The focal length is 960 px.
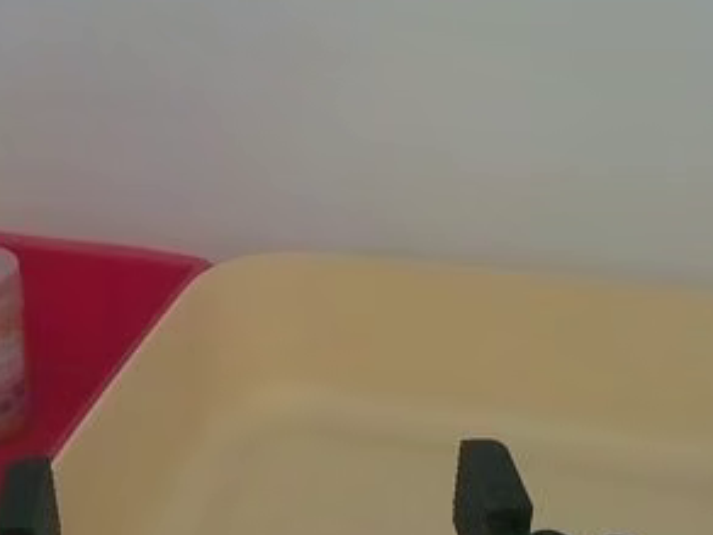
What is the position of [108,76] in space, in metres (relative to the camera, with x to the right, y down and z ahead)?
(-0.129, -0.100, 0.486)

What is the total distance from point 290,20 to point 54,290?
0.17 m

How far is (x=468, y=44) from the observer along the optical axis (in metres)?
0.44

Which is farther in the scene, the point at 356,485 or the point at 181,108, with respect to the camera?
the point at 181,108

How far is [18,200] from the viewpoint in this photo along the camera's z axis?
1.717 ft

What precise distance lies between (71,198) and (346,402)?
7.63 inches

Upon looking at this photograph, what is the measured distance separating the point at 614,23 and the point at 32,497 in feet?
1.13

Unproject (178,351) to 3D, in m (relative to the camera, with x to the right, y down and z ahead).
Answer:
(-0.074, 0.035, 0.393)

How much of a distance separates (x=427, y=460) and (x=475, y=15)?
198 millimetres

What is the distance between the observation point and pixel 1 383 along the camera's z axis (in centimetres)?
40.0

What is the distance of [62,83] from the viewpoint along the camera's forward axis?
49.3cm

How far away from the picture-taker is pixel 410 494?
40.6cm

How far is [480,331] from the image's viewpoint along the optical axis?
0.44m

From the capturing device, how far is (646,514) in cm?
39.8

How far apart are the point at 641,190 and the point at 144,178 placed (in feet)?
0.81

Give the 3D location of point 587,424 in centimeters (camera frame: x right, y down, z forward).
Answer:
(10.1, 7.0, 44.1)

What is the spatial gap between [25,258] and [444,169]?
209 millimetres

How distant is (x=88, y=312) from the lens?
1.503 ft

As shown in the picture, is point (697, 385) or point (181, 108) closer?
point (697, 385)

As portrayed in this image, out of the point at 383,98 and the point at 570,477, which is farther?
the point at 383,98

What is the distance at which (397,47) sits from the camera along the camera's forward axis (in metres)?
0.45
